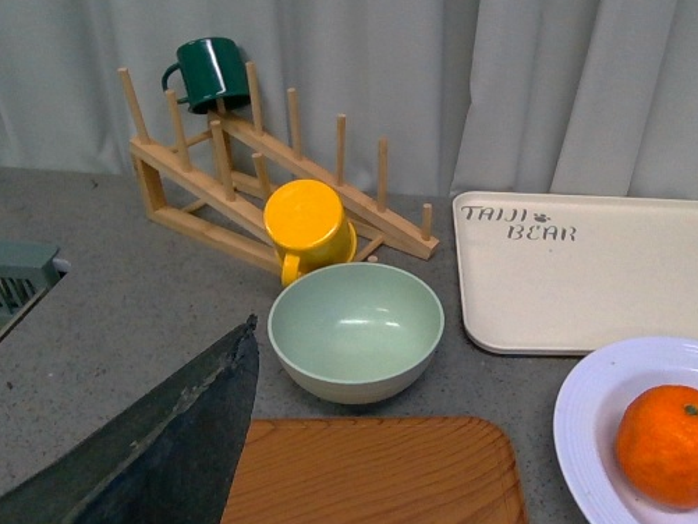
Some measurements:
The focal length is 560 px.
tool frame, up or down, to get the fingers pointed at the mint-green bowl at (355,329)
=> down
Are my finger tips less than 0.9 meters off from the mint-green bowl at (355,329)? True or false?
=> true
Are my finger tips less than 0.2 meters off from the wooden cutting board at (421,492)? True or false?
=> false
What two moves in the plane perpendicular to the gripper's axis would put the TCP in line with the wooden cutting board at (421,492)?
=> 0.018 meters left / 0.260 meters down
